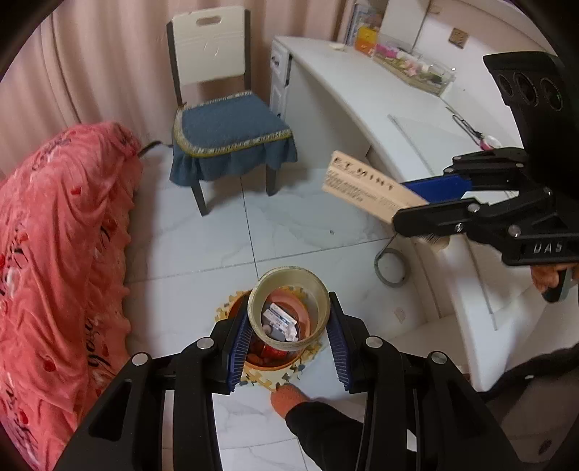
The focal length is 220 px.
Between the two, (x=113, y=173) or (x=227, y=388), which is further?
(x=113, y=173)

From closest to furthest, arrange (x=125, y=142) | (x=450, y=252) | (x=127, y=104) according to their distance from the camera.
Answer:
(x=450, y=252)
(x=125, y=142)
(x=127, y=104)

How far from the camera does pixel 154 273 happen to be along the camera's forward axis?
2.880ft

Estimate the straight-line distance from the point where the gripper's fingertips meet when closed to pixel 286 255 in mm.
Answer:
860

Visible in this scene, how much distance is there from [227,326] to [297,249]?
0.92 metres

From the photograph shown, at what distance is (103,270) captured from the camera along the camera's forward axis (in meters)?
0.59

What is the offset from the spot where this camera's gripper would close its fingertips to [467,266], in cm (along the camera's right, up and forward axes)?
(24.3, 1.1, 9.6)

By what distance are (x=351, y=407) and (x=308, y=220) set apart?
2.914 feet

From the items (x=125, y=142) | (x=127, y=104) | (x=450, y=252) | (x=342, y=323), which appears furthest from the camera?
(x=127, y=104)

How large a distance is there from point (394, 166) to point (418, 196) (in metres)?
0.21

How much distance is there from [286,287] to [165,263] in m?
0.97

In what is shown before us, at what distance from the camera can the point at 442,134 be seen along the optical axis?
387 mm

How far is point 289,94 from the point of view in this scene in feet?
2.56

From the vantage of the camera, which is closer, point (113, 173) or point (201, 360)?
point (201, 360)

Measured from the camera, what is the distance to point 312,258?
1.00m

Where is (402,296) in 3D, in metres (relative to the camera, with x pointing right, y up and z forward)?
(0.562, -0.230, 0.958)

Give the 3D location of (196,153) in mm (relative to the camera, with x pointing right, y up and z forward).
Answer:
(-312, 332, 676)

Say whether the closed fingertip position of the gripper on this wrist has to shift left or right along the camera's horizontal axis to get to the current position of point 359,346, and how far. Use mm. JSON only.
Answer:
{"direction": "right", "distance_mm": 29}

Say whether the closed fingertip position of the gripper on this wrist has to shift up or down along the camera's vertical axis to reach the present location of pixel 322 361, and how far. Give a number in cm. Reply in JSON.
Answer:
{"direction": "down", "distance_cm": 40.8}

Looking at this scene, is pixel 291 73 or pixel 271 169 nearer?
pixel 291 73

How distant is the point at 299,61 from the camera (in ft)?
1.68

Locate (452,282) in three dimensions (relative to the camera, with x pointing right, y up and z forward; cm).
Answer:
(20.3, -4.1, 21.6)

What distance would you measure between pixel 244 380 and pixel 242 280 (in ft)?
1.36

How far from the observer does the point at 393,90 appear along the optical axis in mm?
470

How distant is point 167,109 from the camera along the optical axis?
1007 millimetres

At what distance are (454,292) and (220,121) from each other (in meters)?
0.91

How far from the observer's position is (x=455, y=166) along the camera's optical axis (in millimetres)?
123
